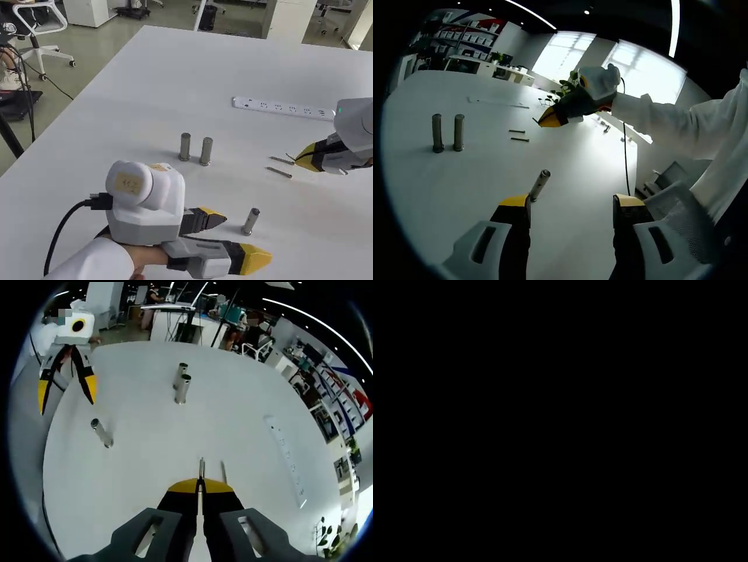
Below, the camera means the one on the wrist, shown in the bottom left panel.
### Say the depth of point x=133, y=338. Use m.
approx. 2.040 m

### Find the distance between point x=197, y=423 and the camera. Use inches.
approx. 9.8 in

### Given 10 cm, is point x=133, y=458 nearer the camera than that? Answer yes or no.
no

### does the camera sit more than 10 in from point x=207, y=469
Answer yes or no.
no

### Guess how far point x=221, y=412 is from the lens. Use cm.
approx. 28.4 cm

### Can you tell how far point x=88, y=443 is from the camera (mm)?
approx. 159 mm

